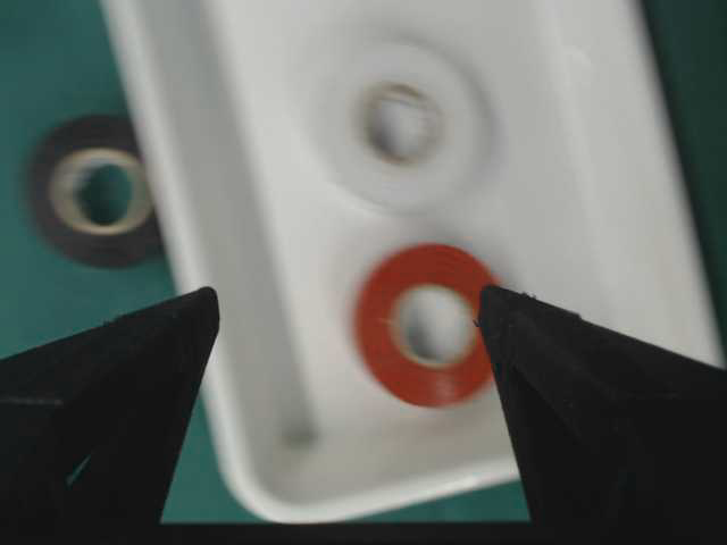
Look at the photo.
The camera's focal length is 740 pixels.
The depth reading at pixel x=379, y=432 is 34.3 cm.
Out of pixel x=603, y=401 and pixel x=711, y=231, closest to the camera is pixel x=603, y=401.
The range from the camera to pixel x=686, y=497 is 7.8 cm.
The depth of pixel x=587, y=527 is 11.3 cm.
